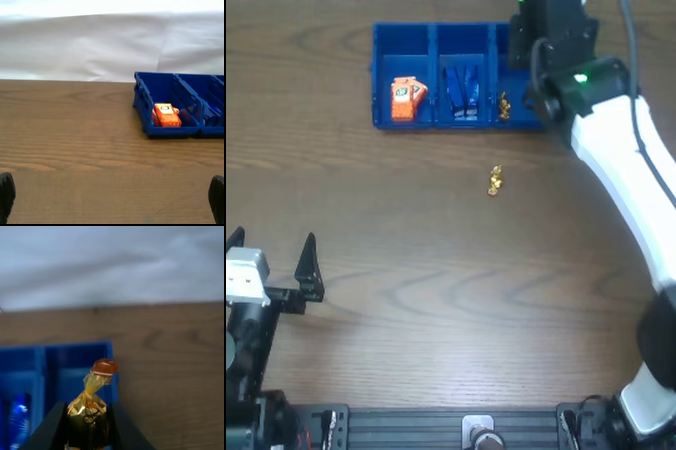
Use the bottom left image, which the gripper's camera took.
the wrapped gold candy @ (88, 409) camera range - 8.0 centimetres
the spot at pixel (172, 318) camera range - 42.9 centimetres
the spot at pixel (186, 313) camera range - 43.8 centimetres
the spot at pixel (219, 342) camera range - 41.1 centimetres
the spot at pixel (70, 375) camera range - 33.8 centimetres
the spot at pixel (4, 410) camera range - 28.9 centimetres
